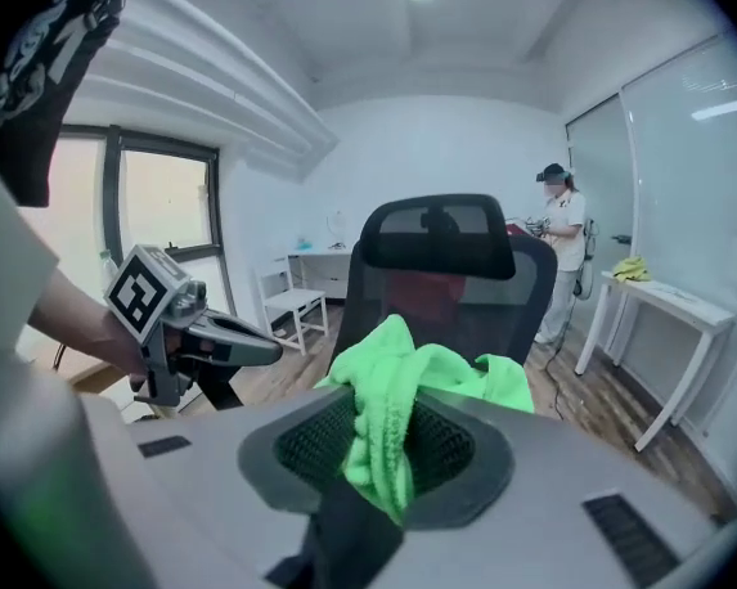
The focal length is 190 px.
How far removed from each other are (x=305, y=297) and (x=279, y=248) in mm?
584

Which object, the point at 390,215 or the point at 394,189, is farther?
the point at 394,189

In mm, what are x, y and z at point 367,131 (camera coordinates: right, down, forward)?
(-33, -1821, 1775)

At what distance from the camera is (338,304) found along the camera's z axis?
2466 millimetres

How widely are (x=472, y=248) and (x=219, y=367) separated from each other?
0.443m

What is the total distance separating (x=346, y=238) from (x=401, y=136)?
1.299 m

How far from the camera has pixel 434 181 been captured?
1.787 meters

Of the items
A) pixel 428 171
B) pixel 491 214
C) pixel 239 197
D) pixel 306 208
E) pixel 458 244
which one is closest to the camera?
pixel 491 214

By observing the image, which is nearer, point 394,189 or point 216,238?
point 216,238

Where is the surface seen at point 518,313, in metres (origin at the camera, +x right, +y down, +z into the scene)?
(0.279, 0.036, 0.301)

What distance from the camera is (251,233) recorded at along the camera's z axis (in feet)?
4.901

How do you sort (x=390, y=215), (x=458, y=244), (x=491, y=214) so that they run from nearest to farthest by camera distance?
(x=491, y=214) → (x=458, y=244) → (x=390, y=215)

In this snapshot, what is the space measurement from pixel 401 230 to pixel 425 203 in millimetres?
81

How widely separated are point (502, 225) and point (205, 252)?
191.3 centimetres

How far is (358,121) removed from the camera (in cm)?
175.7

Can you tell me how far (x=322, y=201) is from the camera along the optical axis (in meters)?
2.124

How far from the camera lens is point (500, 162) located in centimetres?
154.5

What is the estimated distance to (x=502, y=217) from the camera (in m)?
0.271

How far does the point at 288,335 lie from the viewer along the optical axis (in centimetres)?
179.6

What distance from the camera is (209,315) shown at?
0.633 ft

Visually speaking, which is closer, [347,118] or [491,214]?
[491,214]

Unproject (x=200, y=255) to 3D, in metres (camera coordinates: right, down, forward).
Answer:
(-1.373, -0.310, 1.281)

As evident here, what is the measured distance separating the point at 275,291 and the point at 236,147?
4.451ft
